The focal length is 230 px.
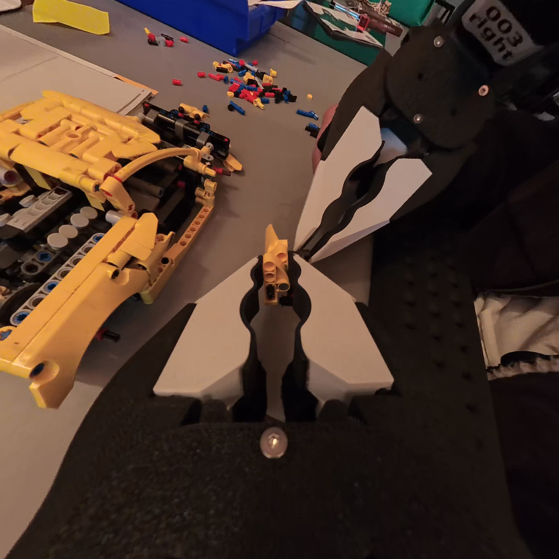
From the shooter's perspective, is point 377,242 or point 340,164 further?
point 377,242

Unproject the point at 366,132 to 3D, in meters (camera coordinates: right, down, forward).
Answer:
(0.056, -0.094, 0.151)

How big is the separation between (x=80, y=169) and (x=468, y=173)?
0.356 m

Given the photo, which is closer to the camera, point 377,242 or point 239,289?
point 239,289

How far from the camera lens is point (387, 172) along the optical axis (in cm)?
15.6

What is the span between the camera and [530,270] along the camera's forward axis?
22.2 centimetres

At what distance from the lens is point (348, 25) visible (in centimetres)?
66.4

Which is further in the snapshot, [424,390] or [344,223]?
[344,223]

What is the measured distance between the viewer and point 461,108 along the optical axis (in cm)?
14.6

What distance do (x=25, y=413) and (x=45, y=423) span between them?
11 millimetres

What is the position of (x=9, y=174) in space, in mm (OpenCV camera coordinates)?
(-148, -57, 129)

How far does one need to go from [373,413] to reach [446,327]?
6.92 inches

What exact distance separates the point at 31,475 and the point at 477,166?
43.4 cm

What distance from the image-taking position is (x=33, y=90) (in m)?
0.223

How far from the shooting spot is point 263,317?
6.97 inches

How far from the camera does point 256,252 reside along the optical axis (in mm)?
204

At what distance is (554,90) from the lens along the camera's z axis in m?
1.142

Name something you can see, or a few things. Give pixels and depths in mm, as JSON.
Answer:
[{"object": "grey table", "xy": [266, 169], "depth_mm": 262}, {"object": "small yellow sub-assembly", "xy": [274, 272], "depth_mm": 131}, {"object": "blue bin", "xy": [211, 21], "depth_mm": 348}, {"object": "yellow car model", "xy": [90, 193], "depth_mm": 120}, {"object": "yellow paper scrap", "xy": [71, 18], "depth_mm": 301}]
